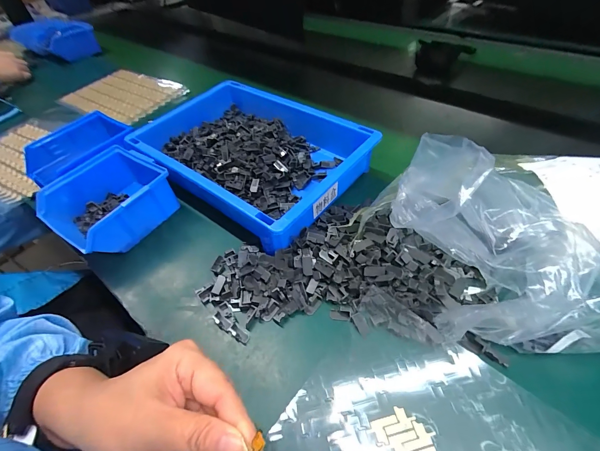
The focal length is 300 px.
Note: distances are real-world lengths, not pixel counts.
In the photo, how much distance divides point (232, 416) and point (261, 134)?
0.38 m

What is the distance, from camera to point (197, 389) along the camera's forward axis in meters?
0.18

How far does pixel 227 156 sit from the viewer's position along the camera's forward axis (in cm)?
41.3

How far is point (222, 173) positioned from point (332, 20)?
2.758 feet

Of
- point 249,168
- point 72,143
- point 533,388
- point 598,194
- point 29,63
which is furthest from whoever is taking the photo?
point 29,63

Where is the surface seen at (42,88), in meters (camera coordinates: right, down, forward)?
(-0.628, -0.334, 0.744)

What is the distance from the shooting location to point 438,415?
250 mm

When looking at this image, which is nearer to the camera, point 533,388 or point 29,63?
point 533,388

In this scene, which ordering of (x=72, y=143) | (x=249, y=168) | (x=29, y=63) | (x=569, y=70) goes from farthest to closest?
(x=29, y=63) > (x=569, y=70) > (x=72, y=143) > (x=249, y=168)

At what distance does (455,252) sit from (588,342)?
15.8cm

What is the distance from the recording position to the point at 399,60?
739 mm

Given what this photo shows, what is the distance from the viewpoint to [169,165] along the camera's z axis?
38.9 cm

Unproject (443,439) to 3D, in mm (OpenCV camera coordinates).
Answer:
(113, 169, 240)

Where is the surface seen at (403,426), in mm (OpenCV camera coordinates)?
(84, 163, 248)

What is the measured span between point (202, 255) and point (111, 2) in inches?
46.46

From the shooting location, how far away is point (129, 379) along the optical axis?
19.0cm

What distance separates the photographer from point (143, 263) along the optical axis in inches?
15.04

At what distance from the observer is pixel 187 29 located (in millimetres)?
948

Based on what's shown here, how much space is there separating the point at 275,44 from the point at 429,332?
33.68 inches

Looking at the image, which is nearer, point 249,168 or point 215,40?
point 249,168

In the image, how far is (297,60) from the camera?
0.81 m

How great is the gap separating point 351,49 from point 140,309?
0.76m
